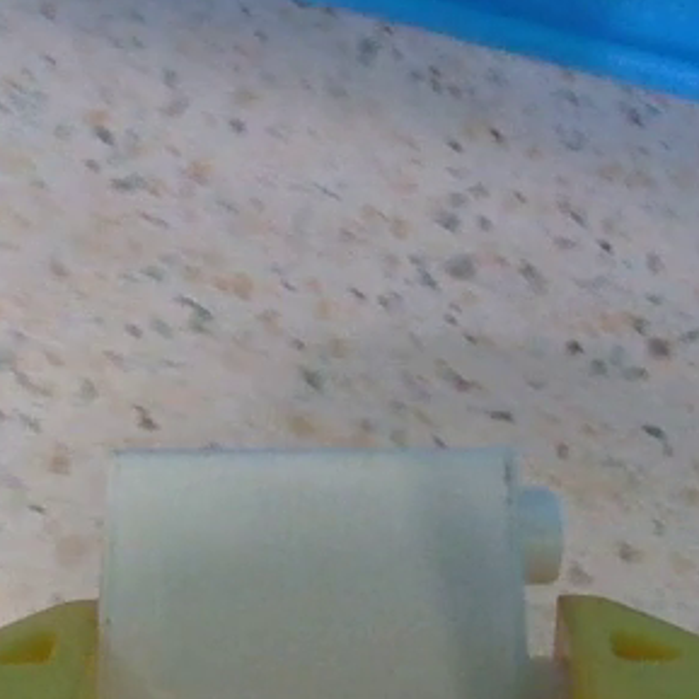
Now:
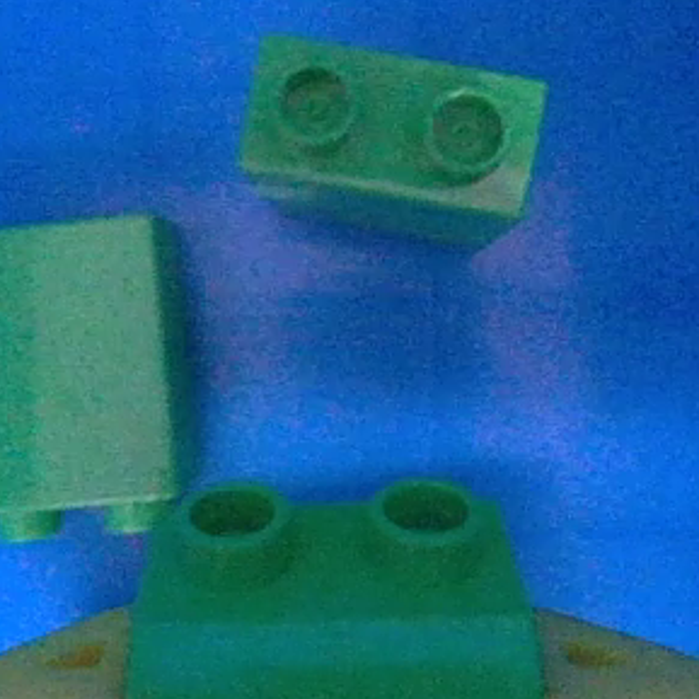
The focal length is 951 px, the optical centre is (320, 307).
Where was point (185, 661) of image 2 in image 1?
moved
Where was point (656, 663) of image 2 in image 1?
on the gripper
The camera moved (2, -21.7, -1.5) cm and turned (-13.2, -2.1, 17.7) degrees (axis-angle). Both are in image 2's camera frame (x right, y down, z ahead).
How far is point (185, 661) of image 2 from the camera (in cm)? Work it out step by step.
In image 1: it moved, so can't triangulate
Estimated depth ≈ 7.1 cm
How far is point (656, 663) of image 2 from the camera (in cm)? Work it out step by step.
In image 1: it moves with the camera, so can't triangulate
Estimated depth ≈ 7.6 cm
